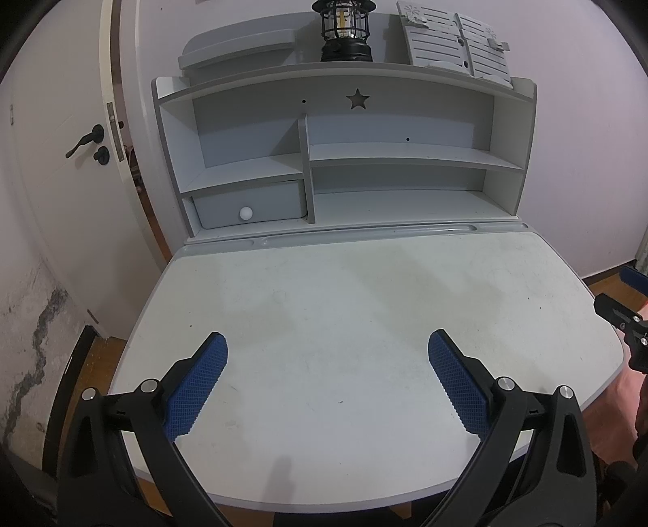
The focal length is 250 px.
What depth does the camera see the surface at 362,438 at? Use a full sentence.
Looking through the camera, the surface at 362,438 is about 17.3 centimeters away.
Please determine how far apart the surface at 406,229 and the surface at 137,341 are. Use a full sentence.
A straight line from the surface at 406,229 to the surface at 137,341 would be 46.5 centimeters long.
I want to know how far the surface at 137,341 is from the camera. Use a full sentence.
Seen from the camera, the surface at 137,341 lies at a depth of 25.5 centimeters.
